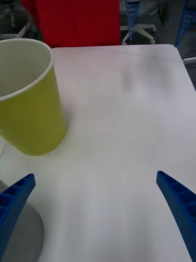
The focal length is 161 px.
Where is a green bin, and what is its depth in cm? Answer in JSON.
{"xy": [31, 110], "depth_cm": 30.3}
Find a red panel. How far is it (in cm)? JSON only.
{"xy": [73, 20], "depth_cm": 70.9}
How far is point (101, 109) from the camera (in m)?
0.526
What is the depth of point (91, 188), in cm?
38.2
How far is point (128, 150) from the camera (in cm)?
43.4
